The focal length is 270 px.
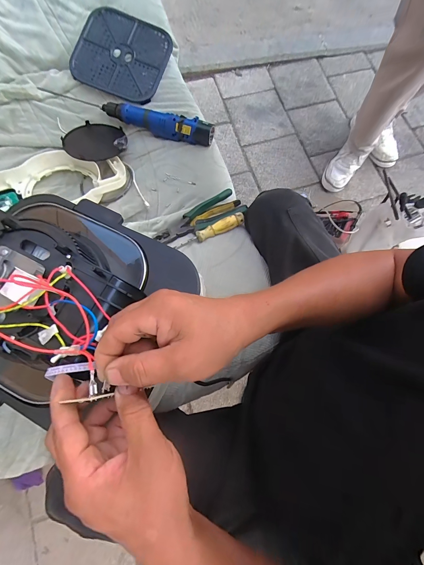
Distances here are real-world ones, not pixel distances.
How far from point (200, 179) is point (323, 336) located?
0.43m

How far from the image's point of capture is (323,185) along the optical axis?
1043 millimetres

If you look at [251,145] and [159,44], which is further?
[251,145]

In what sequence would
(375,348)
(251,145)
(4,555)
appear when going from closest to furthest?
(375,348) → (4,555) → (251,145)

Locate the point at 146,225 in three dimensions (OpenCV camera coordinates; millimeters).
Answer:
(-143, -124, 588)

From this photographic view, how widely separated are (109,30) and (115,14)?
3.4 centimetres

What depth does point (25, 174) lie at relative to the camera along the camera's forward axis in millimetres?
590

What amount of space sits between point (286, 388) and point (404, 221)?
1.874 feet

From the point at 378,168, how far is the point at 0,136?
1.22 metres

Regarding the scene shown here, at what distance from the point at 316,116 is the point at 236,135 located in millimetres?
353

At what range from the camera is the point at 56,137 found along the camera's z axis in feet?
2.09

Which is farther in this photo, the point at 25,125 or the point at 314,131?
the point at 314,131

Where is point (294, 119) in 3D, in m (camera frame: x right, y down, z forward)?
(0.339, -0.674, 1.112)

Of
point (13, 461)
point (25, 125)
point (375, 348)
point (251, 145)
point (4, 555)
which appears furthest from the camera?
point (251, 145)

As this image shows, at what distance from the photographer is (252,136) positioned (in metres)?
1.08

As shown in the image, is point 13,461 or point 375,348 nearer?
point 375,348

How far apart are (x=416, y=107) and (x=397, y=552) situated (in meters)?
1.61

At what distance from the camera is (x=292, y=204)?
0.49 meters

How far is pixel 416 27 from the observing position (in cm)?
69.9

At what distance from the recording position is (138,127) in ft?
2.07

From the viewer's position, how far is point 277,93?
1101mm

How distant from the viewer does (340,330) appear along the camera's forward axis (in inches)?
14.13

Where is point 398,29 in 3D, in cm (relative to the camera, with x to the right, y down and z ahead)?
(46.1, -62.6, 66.0)
